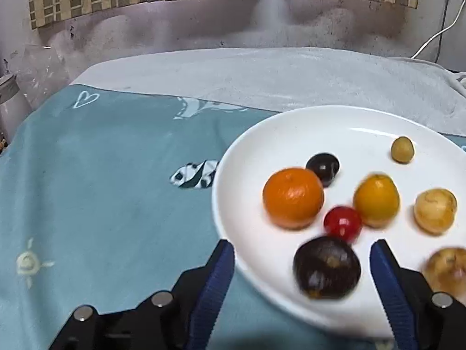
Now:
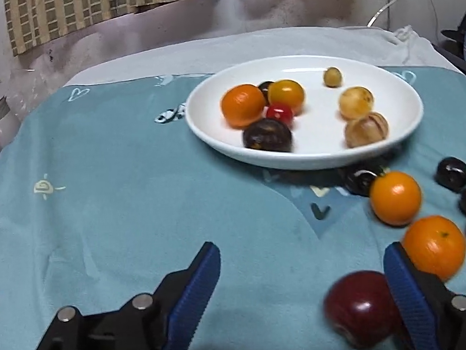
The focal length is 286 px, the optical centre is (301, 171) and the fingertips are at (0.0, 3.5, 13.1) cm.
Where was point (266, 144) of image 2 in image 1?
[327, 290]
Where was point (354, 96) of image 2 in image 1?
[439, 205]
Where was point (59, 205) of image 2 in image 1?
[48, 292]
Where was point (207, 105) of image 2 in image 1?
[243, 179]
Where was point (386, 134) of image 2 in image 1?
out of view
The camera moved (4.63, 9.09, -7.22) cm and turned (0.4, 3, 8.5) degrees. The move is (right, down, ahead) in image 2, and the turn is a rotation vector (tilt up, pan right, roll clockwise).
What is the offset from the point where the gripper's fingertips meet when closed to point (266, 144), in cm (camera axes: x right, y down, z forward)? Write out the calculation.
Match in image 1: (327, 290)
Lens distortion: small
Corrected for the turn = (327, 290) rotated by (-0.4, -3, -8.5) degrees = (329, 288)
Disparity in y = 288 - 144 = 144 px
Pixels from centre = 288 - 171 = 117 px
Depth = (focal length × move down - pixels from centre × move ahead) / disparity = (286 × 9.09 - 117 × (-7.22)) / 144 = (2599.74 - (-844.74)) / 144 = 3444.48 / 144 = 23.9 cm
Right of the camera = (x - centre x) × depth / focal length = (266 - 301) × 23.9 / 286 = -2.9 cm
Down from the camera = (y - centre y) × depth / focal length = (144 - 171) × 23.9 / 286 = -2.3 cm
From the fingertips = (right, down, depth) - fingertips = (-2.9, -2.3, 23.9) - (0.0, 3.5, 13.1) = (-2.9, -5.8, 10.8) cm
Between the fingers? no
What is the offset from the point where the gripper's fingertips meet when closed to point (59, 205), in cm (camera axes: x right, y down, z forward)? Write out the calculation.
Match in image 1: (48, 292)
Lens distortion: too large to triangulate
Estimated depth ≈ 19.8 cm
Right of the camera ≈ -23.1 cm
Down from the camera ≈ 3.2 cm
From the fingertips = (right, down, depth) - fingertips = (-23.1, 3.2, 19.8) - (0.0, 3.5, 13.1) = (-23.1, -0.3, 6.7) cm
Between the fingers? no
